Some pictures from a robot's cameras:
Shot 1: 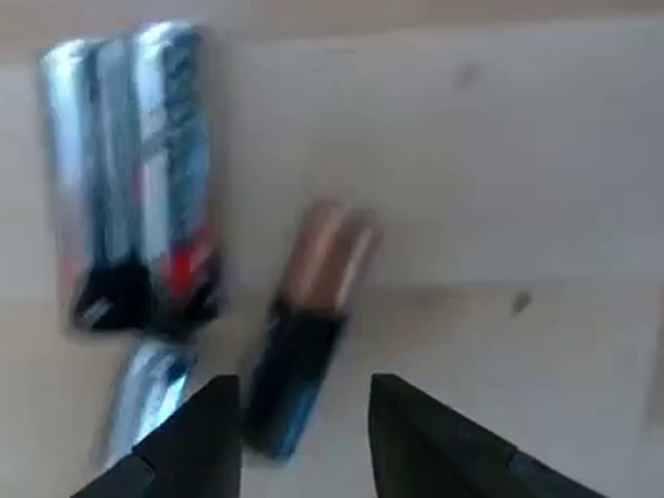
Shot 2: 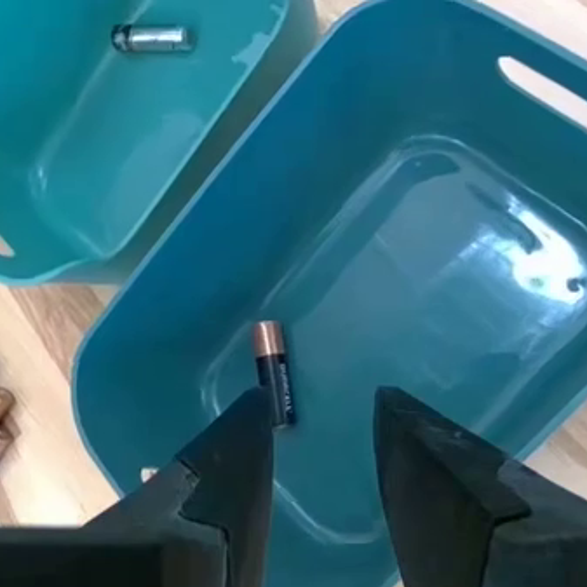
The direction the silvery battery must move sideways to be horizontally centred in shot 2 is right.
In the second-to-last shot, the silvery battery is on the left.
